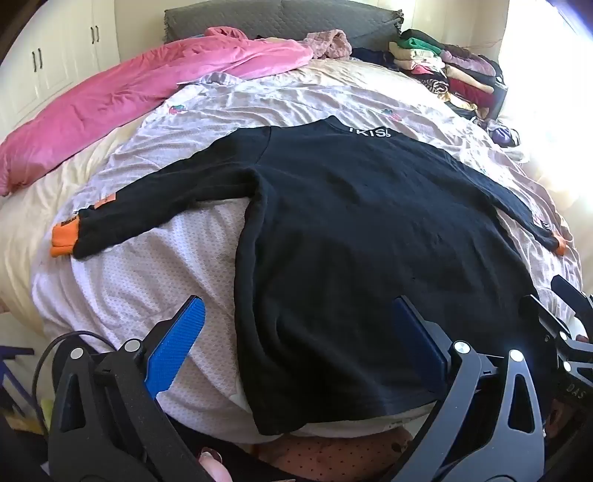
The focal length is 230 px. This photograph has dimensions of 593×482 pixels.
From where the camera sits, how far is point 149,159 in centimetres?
32.7

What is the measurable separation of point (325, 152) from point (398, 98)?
0.677 meters

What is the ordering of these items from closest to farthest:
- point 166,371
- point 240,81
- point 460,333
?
point 166,371, point 460,333, point 240,81

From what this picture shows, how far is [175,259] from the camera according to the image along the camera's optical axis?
203mm

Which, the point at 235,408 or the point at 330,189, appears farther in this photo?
the point at 330,189

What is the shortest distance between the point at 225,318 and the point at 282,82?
0.710 metres

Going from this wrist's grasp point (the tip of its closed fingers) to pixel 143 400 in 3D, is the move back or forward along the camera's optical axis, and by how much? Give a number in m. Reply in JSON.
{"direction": "back", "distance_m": 0.090}

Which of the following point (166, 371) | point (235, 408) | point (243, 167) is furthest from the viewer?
point (243, 167)

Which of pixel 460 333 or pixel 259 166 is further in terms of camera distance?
pixel 259 166

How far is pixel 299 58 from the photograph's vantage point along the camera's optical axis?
0.877 m

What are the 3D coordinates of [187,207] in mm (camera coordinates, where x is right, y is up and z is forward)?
(-127, 34, 244)

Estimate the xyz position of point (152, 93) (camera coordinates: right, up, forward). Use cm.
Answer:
(-48.2, 47.8, 54.1)

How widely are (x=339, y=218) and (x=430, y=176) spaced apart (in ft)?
0.702

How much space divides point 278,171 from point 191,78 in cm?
66.1

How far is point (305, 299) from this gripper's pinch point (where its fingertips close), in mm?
69

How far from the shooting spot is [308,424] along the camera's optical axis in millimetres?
148

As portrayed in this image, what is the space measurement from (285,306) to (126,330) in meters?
0.166

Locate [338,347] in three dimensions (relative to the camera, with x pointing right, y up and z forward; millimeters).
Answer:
(36, -96, 179)

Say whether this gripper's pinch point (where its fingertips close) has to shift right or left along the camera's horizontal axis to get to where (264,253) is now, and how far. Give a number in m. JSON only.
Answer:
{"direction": "left", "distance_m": 0.030}

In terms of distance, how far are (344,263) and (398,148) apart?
287 mm

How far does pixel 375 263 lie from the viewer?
0.719ft

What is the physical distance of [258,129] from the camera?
35.4cm

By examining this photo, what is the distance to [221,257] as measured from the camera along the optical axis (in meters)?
0.214

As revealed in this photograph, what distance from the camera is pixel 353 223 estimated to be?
0.247 meters

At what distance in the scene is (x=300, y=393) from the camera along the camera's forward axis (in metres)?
0.152

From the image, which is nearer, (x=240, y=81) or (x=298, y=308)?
(x=298, y=308)

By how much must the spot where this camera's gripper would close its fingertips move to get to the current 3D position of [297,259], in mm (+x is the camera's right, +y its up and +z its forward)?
(2, 14, 81)
